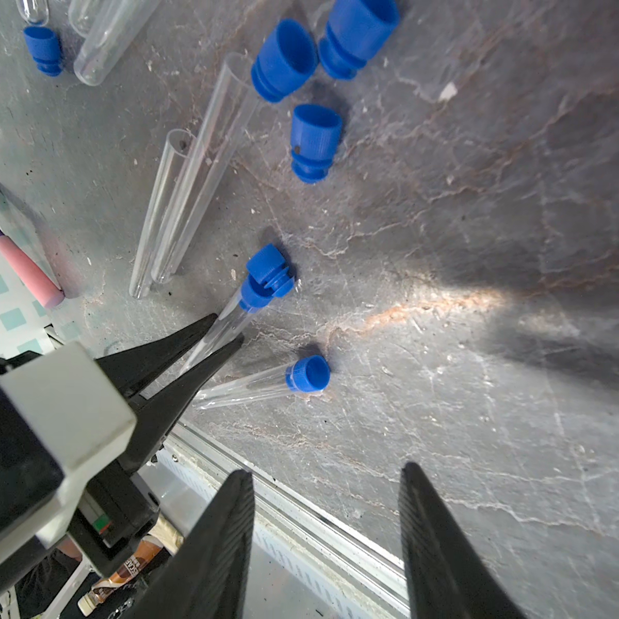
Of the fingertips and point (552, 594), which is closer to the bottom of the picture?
point (552, 594)
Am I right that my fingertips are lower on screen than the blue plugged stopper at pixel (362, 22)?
yes
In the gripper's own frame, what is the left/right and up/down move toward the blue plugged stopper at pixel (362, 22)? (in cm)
0.9 centimetres to the right, then 10.6 centimetres up
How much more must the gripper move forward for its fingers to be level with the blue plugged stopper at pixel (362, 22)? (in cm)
4.0 centimetres
